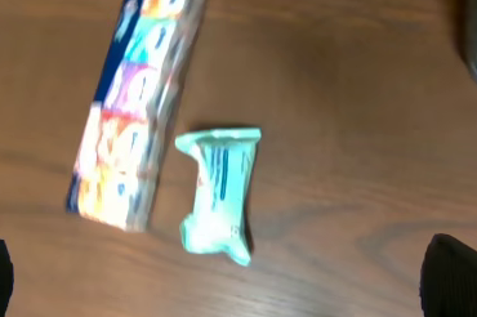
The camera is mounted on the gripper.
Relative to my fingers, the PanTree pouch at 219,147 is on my right.
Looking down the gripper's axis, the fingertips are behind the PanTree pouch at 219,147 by two hundred eighty millimetres.
